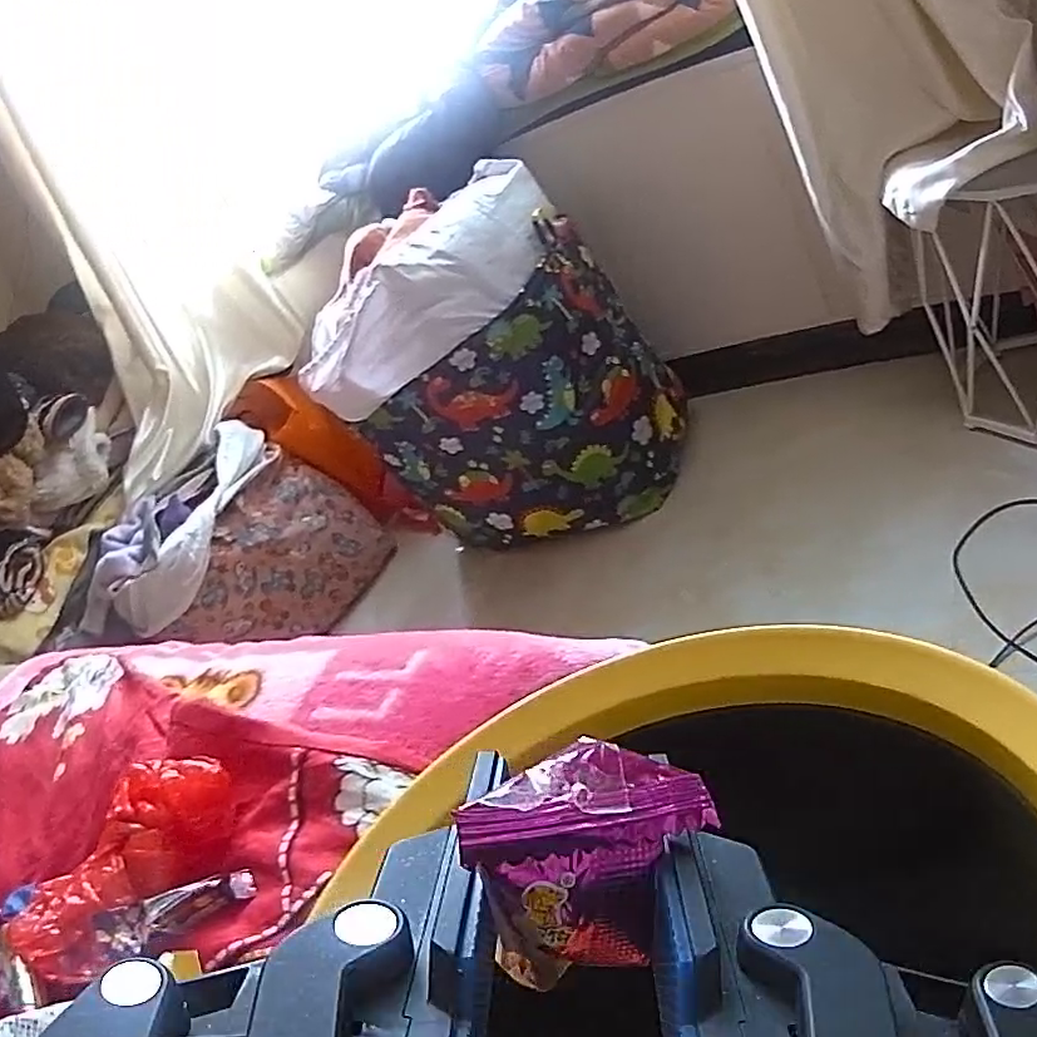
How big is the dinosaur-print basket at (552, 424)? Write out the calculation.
Physical size ≈ 50.0 cm
Edges: (451, 531), (632, 324)
Apparent size = √((632 − 451)² + (531 − 324)²) = 275 px
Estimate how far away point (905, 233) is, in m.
1.01
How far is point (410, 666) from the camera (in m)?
0.41
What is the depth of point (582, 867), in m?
0.09
